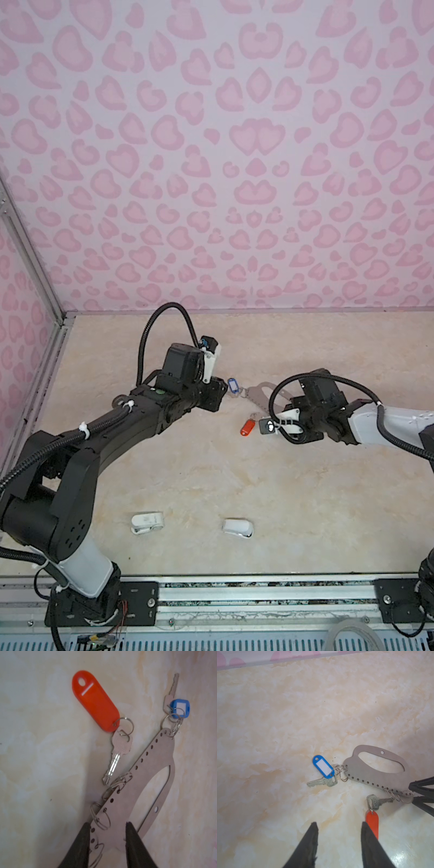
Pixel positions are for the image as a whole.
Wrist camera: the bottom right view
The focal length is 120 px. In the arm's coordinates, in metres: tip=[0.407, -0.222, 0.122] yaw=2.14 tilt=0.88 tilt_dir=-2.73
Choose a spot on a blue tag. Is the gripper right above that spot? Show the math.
Blue tag: pixel (322, 767)
Going straight down, the gripper lands at: (323, 821)
Offset right in the picture ≈ -0.006 m
Offset up in the picture ≈ 0.085 m
Picture right, in the arm's axes = (cos(yaw), sin(yaw)) = (cos(2.14), sin(2.14)) = (-0.539, 0.842)
Picture up, in the arm's axes = (-sin(yaw), cos(yaw)) = (-0.842, -0.539)
Move = offset right × picture right + offset up × picture up = -0.006 × (-0.539, 0.842) + 0.085 × (-0.842, -0.539) = (-0.068, -0.051) m
New position = tip + move = (0.407, -0.222) + (-0.068, -0.051) = (0.339, -0.273) m
Distance to move = √((-0.068)² + (-0.051)²) = 0.085 m
Lined up (within 0.02 m)? 0.085 ≥ 0.02, so no
